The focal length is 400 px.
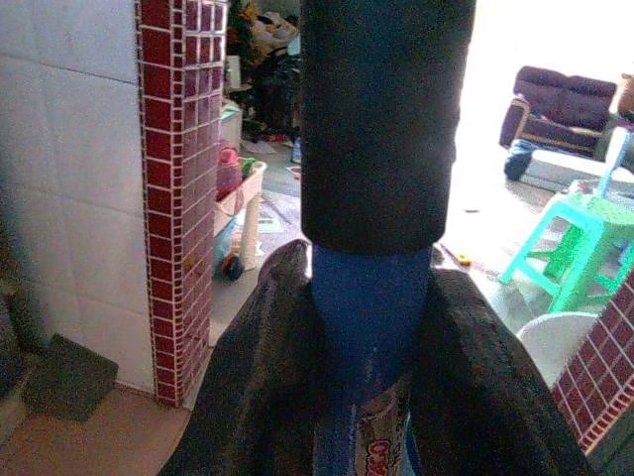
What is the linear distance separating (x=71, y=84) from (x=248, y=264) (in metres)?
0.903

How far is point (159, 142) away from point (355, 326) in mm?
643

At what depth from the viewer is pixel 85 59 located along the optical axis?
60.5 cm

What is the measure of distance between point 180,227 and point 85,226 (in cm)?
20.4

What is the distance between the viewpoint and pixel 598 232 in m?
1.335

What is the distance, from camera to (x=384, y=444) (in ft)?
0.263

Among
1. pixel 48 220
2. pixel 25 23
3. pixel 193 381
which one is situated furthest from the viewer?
pixel 193 381

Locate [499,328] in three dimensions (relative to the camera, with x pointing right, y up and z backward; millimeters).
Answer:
(30, -16, -66)

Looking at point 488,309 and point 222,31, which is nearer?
point 488,309

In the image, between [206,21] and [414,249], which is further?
[206,21]

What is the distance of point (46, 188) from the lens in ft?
2.453

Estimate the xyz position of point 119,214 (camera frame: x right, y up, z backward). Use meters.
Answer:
(-0.359, 0.033, -0.731)

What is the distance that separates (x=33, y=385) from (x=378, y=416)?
1.063 meters

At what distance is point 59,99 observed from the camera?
65.0 centimetres

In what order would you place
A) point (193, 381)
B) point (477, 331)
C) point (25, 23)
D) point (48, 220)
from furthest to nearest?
point (193, 381)
point (48, 220)
point (25, 23)
point (477, 331)

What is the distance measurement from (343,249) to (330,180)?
1.1 cm

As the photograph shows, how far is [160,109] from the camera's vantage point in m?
0.612

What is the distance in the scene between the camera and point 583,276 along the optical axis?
1.388 meters

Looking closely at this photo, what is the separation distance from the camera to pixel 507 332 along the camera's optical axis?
0.219 feet

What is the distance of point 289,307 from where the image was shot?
0.068 metres

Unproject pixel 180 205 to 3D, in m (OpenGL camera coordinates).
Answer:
(-0.237, 0.047, -0.700)

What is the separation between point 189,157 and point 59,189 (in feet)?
0.871

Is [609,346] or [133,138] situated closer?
[133,138]
